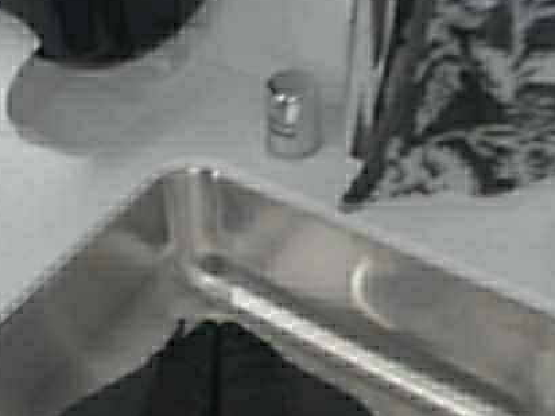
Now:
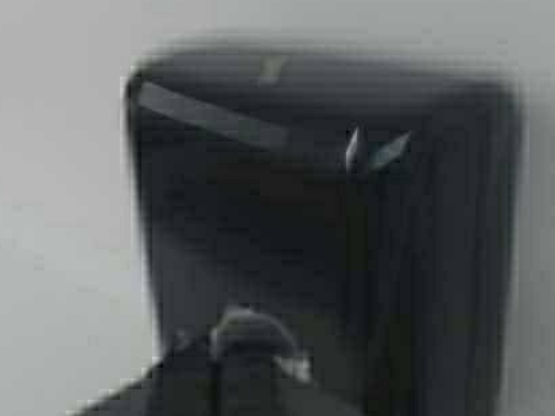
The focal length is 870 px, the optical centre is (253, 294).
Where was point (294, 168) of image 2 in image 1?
out of view
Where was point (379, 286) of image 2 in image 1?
out of view
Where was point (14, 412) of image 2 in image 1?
out of view
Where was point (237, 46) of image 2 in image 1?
out of view
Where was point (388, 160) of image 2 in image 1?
out of view
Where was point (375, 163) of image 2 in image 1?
out of view
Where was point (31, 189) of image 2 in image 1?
out of view
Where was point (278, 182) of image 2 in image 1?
out of view
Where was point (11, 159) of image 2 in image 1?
out of view
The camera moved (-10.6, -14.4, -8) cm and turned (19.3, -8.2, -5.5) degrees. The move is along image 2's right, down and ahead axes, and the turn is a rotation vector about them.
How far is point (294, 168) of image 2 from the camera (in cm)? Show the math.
Same point in image 1: out of view, so can't triangulate
Depth by eye ≈ 51.3 cm
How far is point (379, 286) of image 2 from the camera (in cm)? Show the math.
Same point in image 1: out of view, so can't triangulate
Depth by eye ≈ 50.2 cm
